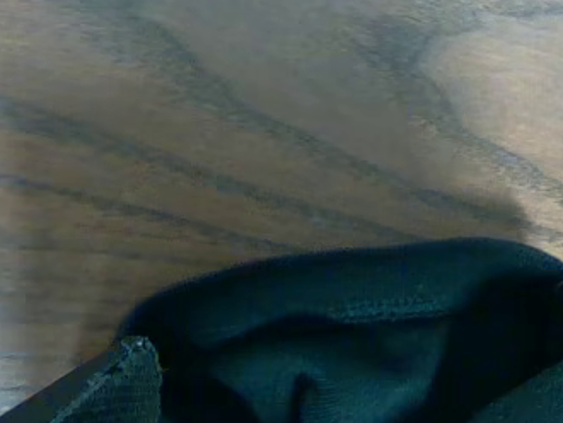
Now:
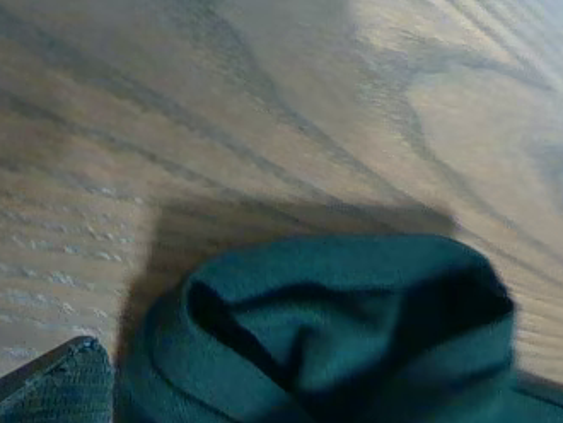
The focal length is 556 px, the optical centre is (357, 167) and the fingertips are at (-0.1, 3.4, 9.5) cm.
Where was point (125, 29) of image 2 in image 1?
[27, 55]
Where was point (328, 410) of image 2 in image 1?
out of view
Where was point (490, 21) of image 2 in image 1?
out of view
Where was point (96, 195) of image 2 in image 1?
[12, 248]
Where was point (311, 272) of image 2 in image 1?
[307, 300]
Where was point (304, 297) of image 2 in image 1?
[298, 337]
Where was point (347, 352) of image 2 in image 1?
[365, 409]
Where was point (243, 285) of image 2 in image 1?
[213, 323]
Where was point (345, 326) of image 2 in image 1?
[358, 374]
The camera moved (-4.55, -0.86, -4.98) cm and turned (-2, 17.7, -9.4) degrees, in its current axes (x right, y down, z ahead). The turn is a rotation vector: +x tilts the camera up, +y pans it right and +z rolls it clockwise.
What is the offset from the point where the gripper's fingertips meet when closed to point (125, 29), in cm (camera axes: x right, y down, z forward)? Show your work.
In image 1: (27, 55)
Lens distortion: small
With the camera's turn undone = (27, 55) rotated by (2, -17.7, 9.4) degrees = (-239, -86)
Parallax in x = -239 - 125 = -364 px
Pixels from centre = -239 - 357 = -596 px
Depth = (focal length * move right - pixels from centre * move ahead) / parallax = (556 * (-4.55) - (-596) * (-4.98)) / (-364) = (-2529.8 - 2968.08) / (-364) = -5497.88 / (-364) = 15.1 cm
Right of the camera = (x - centre x) * depth / focal length = (125 - 357) * 15.1 / 556 = -6.3 cm
Down from the camera = (y - centre y) * depth / focal length = (29 - 167) * 15.1 / 556 = -3.7 cm
Offset = (right, down, depth) - fingertips = (-6.3, -3.7, 15.1) - (-0.1, 3.4, 9.5) = (-6.2, -7.1, 5.6) cm
Would closing now pinch that exact spot? no
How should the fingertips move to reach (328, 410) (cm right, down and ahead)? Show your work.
In image 1: out of view, so can't triangulate
Depth by eye ~ 17.2 cm
Right of the camera = (x - centre x) * depth / focal length = (328 - 357) * 17.2 / 556 = -0.9 cm
Down from the camera = (y - centre y) * depth / focal length = (410 - 167) * 17.2 / 556 = 7.5 cm
Offset = (right, down, depth) - fingertips = (-0.9, 7.5, 17.2) - (-0.1, 3.4, 9.5) = (-0.8, 4.1, 7.7) cm
Would closing now pinch that exact spot? no
